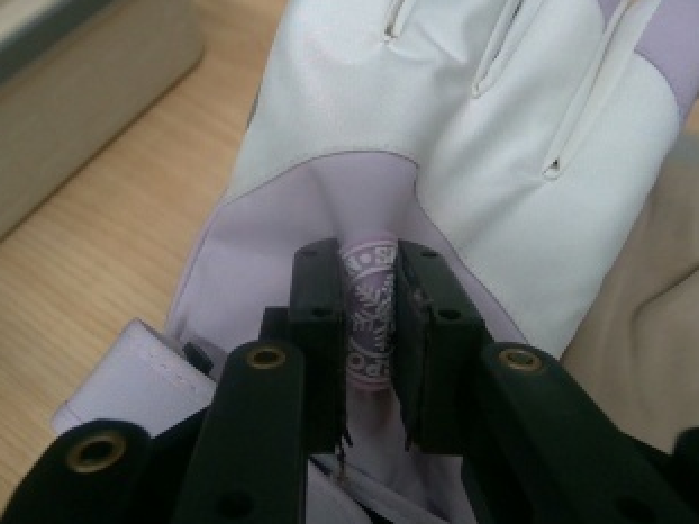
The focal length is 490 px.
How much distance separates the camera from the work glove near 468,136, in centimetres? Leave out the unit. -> 12.7
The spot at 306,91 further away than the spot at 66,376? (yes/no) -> no
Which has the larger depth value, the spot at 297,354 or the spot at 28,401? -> spot at 28,401
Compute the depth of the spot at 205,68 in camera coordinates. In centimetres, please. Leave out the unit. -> 31.9
